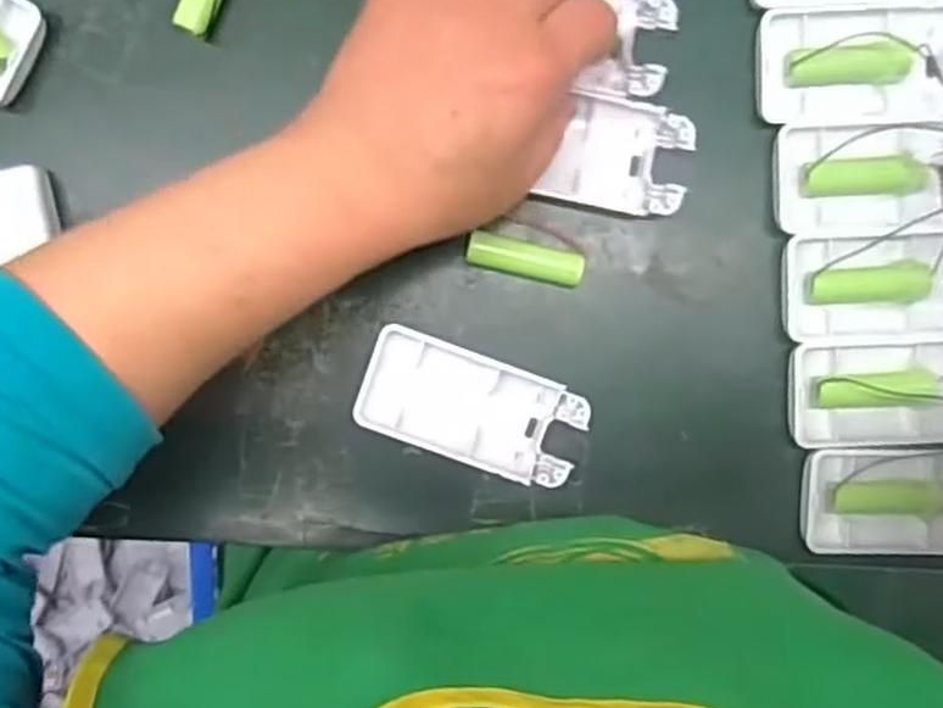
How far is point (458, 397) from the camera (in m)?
0.38
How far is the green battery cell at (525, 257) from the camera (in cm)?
38.0
